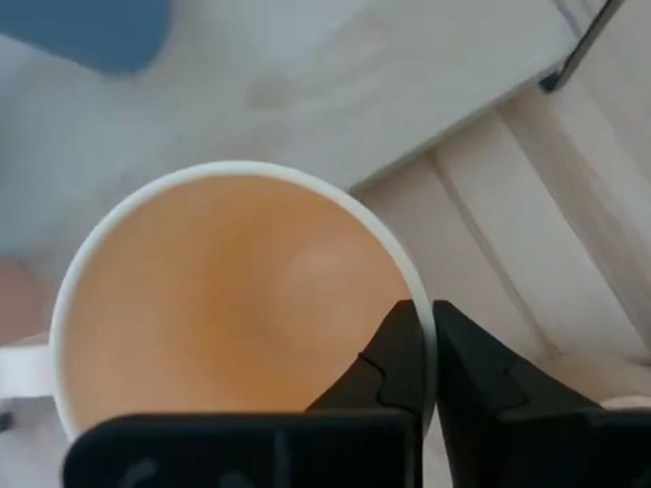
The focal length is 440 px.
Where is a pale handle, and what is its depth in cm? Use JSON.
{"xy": [15, 364], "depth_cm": 10.9}
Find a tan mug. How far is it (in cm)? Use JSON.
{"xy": [241, 275], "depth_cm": 14.3}
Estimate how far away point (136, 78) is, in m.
0.226
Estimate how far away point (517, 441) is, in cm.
5.3
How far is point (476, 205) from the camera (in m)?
0.240
